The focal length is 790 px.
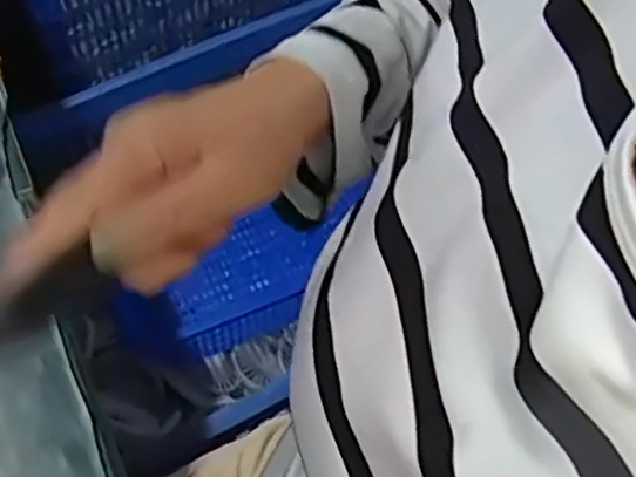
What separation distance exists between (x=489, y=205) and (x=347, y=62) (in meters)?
0.143

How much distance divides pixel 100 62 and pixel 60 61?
3.52 inches

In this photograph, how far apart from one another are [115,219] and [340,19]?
16.8cm

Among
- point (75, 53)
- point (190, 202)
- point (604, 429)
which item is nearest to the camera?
point (604, 429)

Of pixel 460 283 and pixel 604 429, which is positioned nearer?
pixel 604 429

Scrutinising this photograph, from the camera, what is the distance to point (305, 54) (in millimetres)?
354

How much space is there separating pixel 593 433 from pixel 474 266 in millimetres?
59

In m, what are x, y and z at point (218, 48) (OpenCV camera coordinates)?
(-0.132, -0.253, 1.028)

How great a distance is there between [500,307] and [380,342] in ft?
0.150

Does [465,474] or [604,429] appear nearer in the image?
[604,429]

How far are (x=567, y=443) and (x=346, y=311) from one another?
0.092 metres

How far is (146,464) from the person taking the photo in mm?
871

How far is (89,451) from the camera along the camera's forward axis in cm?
33.9

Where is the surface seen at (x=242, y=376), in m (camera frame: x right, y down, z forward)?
(-0.093, 0.165, 0.976)

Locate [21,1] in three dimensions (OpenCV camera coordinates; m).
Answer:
(-0.470, -0.375, 1.195)

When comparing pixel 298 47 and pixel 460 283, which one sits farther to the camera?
pixel 298 47

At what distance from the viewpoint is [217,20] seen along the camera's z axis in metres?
1.518

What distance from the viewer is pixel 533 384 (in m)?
0.201

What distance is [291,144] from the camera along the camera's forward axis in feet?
1.017

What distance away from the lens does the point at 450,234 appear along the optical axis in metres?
0.244

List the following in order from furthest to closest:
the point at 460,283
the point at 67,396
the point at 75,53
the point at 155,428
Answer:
the point at 75,53 → the point at 155,428 → the point at 67,396 → the point at 460,283

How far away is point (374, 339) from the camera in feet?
0.834

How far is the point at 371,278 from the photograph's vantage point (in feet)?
0.872
